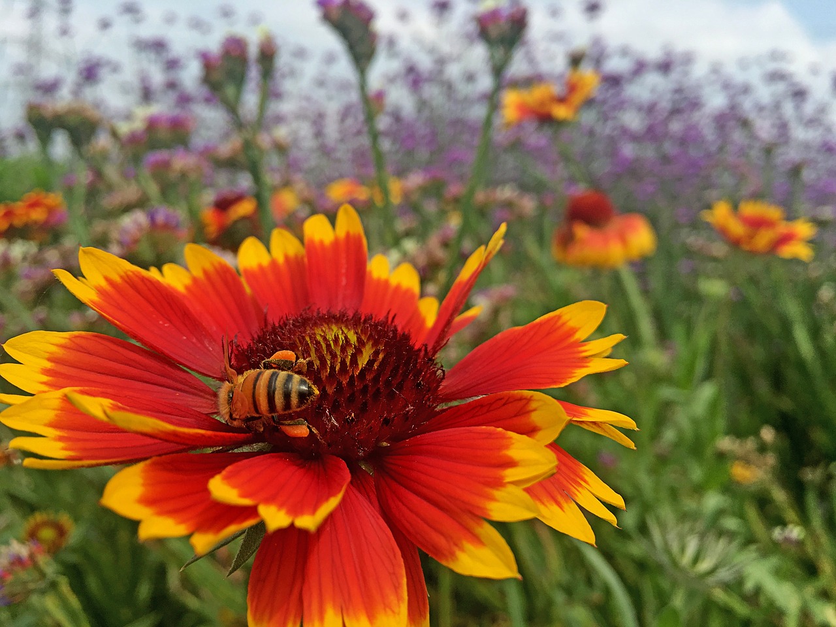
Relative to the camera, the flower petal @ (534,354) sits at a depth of 10.3 cm.
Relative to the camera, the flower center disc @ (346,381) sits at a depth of 10.4 cm.
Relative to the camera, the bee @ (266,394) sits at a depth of 8.8 cm.
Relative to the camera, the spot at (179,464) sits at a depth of 8.2 cm.
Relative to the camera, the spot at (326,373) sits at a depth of 10.4 cm.
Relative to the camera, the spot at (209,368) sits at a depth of 10.8 cm.
